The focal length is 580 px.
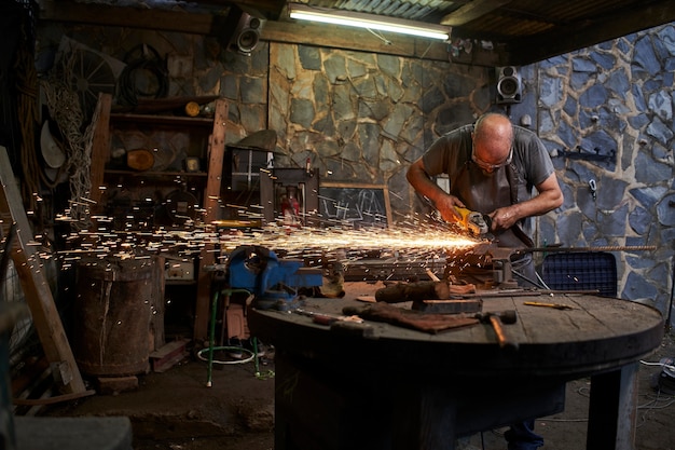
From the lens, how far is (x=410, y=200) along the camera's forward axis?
22.7ft

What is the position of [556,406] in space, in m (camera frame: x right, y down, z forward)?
(0.84, 0.69, 2.19)

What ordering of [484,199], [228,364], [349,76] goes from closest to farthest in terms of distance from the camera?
[484,199]
[228,364]
[349,76]

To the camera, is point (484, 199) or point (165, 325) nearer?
point (484, 199)

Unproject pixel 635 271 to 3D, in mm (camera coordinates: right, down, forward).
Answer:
(3950, 614, 7621)

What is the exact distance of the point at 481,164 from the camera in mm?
3514

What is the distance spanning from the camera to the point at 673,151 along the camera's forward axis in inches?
302

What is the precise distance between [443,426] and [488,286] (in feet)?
4.32

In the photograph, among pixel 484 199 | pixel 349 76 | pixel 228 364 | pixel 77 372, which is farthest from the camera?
pixel 349 76

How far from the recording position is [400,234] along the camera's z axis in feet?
21.8

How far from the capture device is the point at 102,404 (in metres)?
4.26

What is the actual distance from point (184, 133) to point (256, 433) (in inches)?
136

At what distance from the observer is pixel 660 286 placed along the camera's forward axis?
7.67 metres

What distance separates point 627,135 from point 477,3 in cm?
336

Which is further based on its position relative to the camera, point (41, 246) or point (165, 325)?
point (165, 325)

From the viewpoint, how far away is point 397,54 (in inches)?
271

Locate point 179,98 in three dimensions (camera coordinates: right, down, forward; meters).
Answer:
(-1.61, -1.28, 5.85)

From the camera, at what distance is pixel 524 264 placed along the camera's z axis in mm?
3592

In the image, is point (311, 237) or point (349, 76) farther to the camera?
point (349, 76)

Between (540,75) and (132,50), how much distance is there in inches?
194

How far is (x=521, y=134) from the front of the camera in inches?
145

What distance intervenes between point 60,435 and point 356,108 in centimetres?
589

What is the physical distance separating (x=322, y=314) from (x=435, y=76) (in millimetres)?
5579
